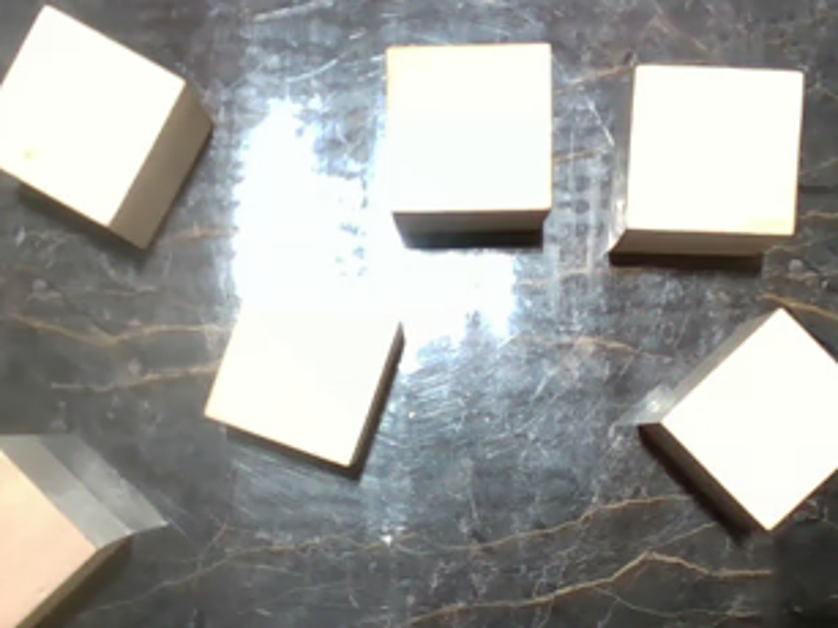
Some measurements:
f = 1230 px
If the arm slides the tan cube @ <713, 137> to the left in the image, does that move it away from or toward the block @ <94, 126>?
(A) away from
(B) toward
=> (B) toward
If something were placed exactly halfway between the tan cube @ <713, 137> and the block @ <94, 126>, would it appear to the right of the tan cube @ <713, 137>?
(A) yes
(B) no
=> (B) no
